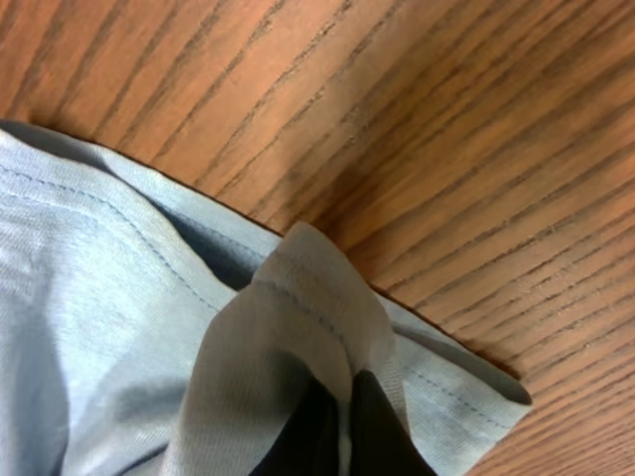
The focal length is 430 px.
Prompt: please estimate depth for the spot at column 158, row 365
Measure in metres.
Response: 0.154 metres.

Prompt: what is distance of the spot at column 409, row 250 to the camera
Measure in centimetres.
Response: 12.4 centimetres.

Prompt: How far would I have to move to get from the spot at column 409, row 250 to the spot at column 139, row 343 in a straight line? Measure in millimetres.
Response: 98 millimetres.

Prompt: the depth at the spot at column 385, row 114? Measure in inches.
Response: 4.4 inches.

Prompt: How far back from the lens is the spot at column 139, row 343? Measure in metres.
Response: 0.152 metres.

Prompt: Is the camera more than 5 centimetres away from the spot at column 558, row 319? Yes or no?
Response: Yes.

